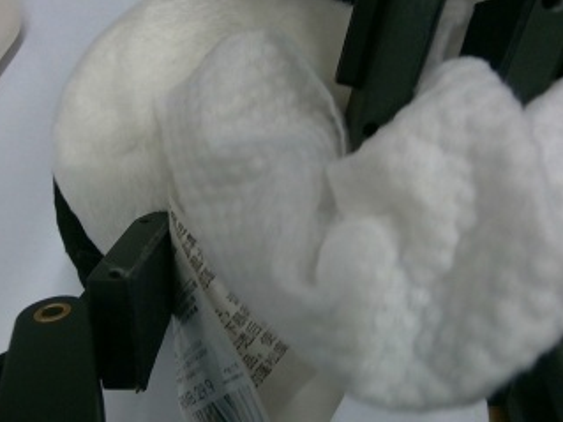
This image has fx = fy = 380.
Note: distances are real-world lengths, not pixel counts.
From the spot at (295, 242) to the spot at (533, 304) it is 3.6 centimeters.
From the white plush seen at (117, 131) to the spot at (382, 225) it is 6.8 centimeters.
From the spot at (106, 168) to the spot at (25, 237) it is 13.8 centimeters.
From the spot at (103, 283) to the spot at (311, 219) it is 4.1 centimeters.
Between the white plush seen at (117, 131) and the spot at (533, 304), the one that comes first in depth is the spot at (533, 304).
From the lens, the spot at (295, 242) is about 7.0 centimeters away.
